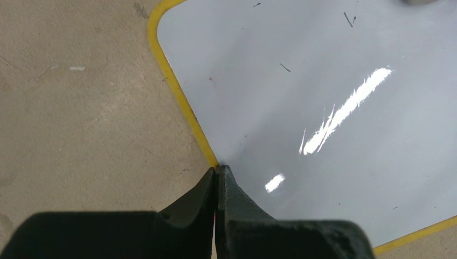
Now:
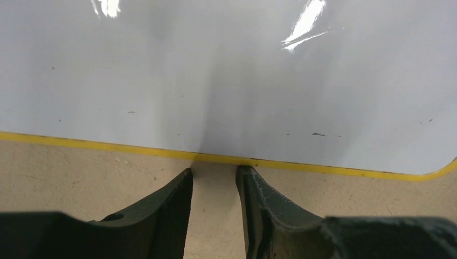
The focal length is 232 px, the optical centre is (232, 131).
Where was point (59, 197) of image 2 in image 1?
[161, 179]
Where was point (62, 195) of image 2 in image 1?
[166, 177]
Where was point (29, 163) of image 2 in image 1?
[157, 137]
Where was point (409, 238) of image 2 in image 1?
on the gripper
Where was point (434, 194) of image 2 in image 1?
out of view
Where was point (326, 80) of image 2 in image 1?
[437, 148]
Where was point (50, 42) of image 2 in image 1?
[244, 47]
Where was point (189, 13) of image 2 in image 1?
[359, 64]
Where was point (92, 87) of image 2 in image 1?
[255, 91]
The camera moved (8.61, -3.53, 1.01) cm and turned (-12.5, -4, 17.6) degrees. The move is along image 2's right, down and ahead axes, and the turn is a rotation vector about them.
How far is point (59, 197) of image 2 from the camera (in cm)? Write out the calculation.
Match in image 1: (161, 179)
Lens distortion: small
With the camera's turn undone = (161, 179) rotated by (12.5, 4, -17.6) degrees = (189, 144)
Parallax in x = 189 - 59 = 130 px
Pixels from centre = 189 - 232 = -43 px
Depth = (focal length · move right - pixels from centre · move ahead) / parallax = (232 · 8.61 - (-43) · 1.01) / 130 = (1997.52 - (-43.43)) / 130 = 2040.95 / 130 = 15.7 cm
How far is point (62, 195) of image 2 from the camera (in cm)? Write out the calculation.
Match in image 1: (166, 177)
Lens distortion: small
With the camera's turn undone = (166, 177) rotated by (12.5, 4, -17.6) degrees = (193, 141)
Parallax in x = 193 - 62 = 131 px
Pixels from centre = 193 - 232 = -39 px
Depth = (focal length · move right - pixels from centre · move ahead) / parallax = (232 · 8.61 - (-39) · 1.01) / 131 = (1997.52 - (-39.39)) / 131 = 2036.91 / 131 = 15.5 cm
